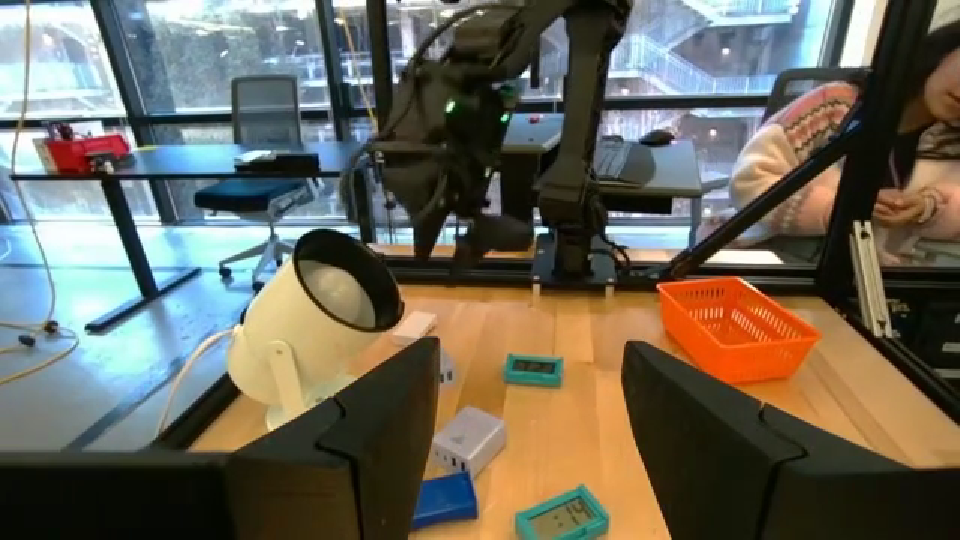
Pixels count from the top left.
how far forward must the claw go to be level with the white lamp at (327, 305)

~286 mm.

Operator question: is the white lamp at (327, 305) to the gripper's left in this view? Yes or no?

Yes.

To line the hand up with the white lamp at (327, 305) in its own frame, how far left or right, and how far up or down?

146 mm left and 111 mm down.

